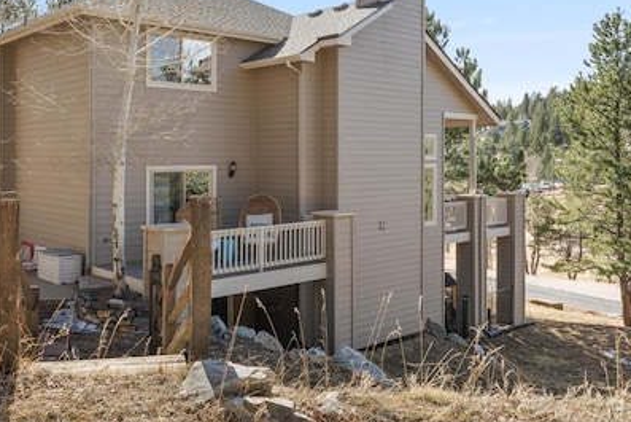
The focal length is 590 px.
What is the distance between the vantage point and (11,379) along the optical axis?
4.33 metres

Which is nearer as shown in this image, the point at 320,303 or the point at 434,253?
the point at 320,303

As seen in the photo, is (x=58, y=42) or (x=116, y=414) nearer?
(x=116, y=414)

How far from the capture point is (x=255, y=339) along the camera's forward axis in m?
8.93

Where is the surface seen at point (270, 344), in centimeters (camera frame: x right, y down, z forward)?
(-68, 197, 895)

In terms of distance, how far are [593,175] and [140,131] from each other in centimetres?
1431

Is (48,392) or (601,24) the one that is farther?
(601,24)

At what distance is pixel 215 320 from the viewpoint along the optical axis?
912 centimetres

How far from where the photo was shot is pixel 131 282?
32.2ft

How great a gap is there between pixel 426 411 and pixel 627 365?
438 inches

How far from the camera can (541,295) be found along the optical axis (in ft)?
101

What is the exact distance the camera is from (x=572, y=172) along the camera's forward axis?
63.7ft

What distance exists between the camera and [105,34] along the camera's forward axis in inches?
407

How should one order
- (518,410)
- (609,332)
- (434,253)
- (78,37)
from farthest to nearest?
(609,332)
(434,253)
(78,37)
(518,410)

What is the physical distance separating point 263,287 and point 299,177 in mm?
2449

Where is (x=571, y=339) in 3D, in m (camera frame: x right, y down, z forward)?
(6.41, 3.20, 15.70)

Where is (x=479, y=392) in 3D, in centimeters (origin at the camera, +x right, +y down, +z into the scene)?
(144, 160, 552)

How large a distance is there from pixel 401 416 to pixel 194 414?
143 centimetres

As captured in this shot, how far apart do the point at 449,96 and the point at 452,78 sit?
17.3 inches

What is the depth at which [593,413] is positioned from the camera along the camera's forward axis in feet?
15.3

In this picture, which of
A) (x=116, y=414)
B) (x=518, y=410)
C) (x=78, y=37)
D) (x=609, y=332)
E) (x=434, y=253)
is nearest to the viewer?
(x=116, y=414)

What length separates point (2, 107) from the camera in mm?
12541

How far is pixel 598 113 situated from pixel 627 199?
8.84ft
